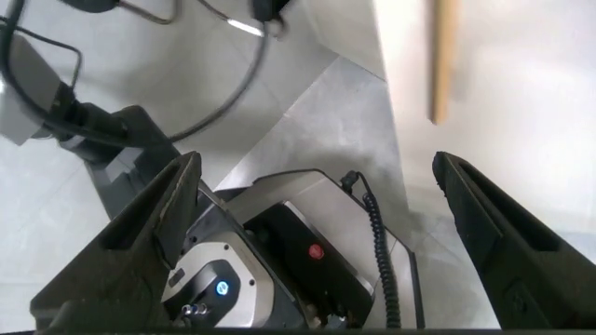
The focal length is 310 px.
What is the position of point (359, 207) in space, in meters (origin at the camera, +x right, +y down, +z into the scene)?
(0.146, 0.094, 0.713)

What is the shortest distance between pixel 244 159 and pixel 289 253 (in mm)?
451

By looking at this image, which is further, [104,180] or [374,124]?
[374,124]

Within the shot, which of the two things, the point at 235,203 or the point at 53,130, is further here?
the point at 235,203

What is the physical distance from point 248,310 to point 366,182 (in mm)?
477

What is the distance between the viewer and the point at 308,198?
72.1 cm

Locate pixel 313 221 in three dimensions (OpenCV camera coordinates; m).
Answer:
(0.036, 0.127, 0.702)

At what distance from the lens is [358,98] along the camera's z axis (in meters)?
0.87

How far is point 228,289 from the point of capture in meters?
0.45

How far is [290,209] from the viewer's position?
0.70m

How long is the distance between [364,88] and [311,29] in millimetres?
221

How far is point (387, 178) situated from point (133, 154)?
1.886ft

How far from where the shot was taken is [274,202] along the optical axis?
0.71m

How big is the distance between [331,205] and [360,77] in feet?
1.33

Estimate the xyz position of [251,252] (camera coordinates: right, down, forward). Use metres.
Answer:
(-0.070, 0.131, 0.463)

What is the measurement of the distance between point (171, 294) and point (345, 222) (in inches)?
15.43

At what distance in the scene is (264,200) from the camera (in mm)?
714

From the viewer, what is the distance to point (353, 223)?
2.295ft

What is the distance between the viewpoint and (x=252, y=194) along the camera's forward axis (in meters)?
0.73

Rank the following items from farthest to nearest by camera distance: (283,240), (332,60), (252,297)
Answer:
(332,60) > (283,240) > (252,297)

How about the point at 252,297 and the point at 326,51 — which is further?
the point at 326,51

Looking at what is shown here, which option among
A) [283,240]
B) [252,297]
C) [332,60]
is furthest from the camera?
[332,60]

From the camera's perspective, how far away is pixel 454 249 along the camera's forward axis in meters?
0.67
